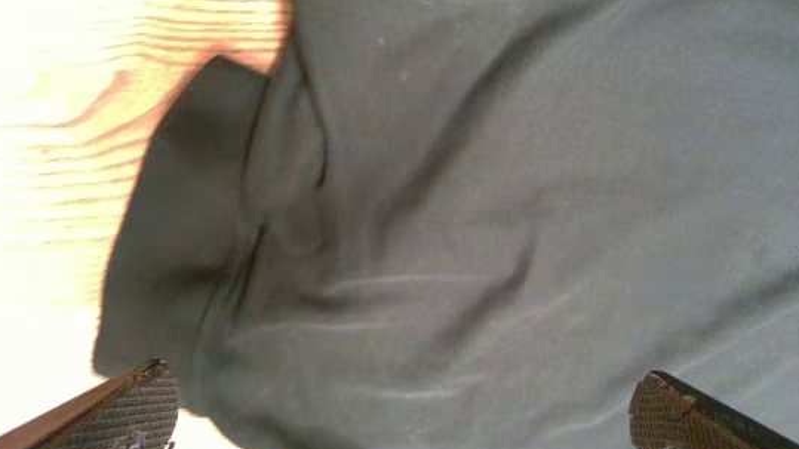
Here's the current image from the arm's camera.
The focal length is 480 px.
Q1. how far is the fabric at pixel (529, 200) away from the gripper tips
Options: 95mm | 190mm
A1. 190mm

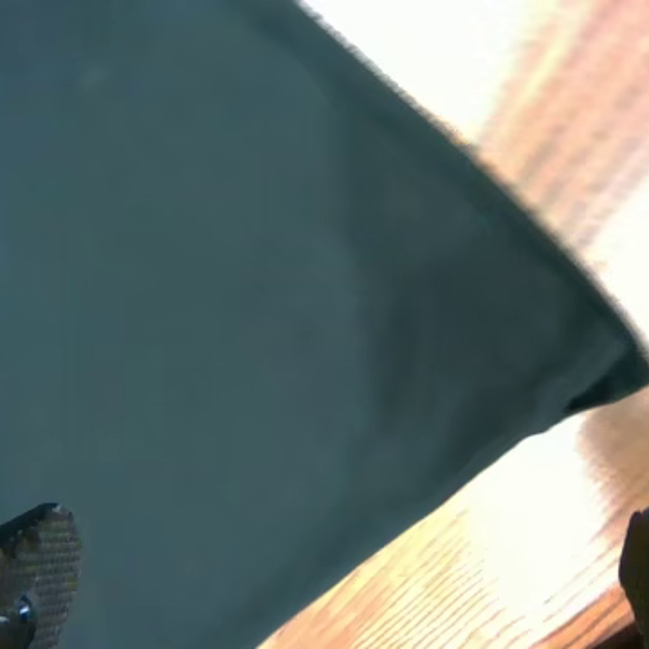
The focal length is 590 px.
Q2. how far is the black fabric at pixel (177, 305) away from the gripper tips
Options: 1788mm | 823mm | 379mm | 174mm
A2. 174mm

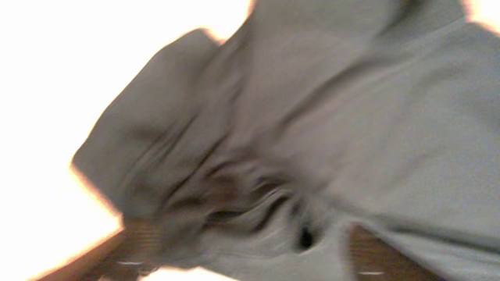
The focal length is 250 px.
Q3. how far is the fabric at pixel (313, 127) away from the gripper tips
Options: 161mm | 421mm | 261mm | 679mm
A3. 161mm

